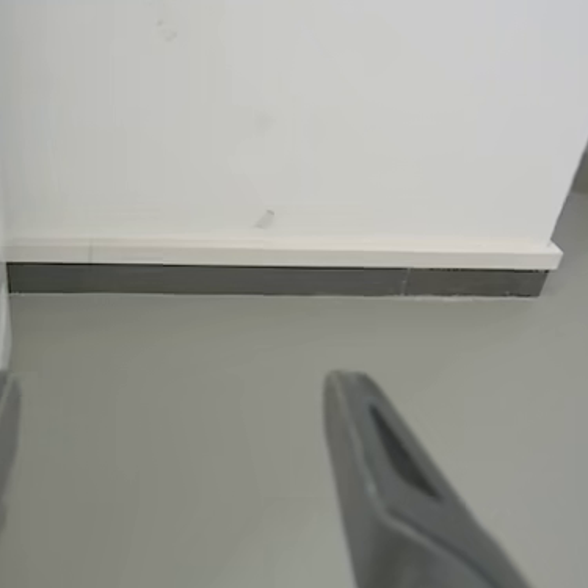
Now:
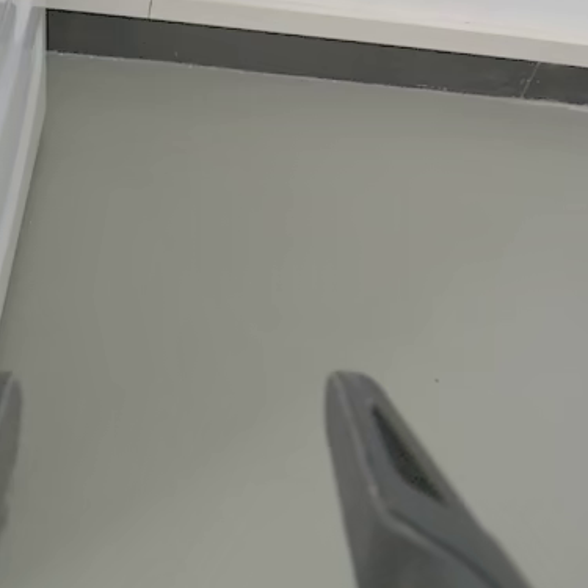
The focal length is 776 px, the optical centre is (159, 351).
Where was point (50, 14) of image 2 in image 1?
[10, 266]
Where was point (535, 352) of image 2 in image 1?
hidden
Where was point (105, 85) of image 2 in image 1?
[59, 318]
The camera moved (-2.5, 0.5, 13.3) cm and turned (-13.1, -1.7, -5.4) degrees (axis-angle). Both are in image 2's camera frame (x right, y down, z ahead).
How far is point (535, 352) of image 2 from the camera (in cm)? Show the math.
Same point in image 1: hidden, so can't triangulate
Depth by eye: about 59.4 cm
